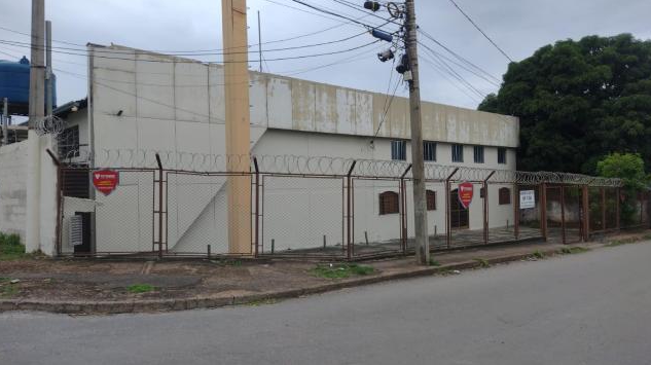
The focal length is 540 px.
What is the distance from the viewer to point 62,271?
10649 millimetres

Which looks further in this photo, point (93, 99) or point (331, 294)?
point (93, 99)

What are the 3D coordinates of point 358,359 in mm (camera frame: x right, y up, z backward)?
(341, -1834, -5610)

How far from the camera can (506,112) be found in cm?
3153

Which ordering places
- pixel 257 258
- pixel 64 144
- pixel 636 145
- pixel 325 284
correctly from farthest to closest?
1. pixel 636 145
2. pixel 64 144
3. pixel 257 258
4. pixel 325 284

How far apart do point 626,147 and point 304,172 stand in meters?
18.1

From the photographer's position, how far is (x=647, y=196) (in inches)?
1059

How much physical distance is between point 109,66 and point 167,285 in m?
7.50

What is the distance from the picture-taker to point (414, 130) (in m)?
13.3

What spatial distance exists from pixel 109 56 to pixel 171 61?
5.79 ft

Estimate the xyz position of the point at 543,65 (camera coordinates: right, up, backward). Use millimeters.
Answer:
(12296, 6611, -30551)

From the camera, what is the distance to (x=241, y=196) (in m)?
13.8

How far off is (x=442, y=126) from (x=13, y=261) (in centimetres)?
1863

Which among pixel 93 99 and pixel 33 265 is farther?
pixel 93 99

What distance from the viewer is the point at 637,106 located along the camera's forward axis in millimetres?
27389

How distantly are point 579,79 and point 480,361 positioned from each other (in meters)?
26.6

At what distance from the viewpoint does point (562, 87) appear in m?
29.2

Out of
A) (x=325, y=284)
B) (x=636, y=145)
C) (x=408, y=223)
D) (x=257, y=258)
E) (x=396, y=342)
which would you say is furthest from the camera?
(x=636, y=145)

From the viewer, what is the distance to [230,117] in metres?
13.9

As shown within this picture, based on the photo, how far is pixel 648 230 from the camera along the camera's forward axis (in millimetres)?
26091

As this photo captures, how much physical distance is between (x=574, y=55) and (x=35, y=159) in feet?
88.4

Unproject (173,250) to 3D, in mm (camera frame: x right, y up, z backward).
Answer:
(-4391, -1959, -15597)
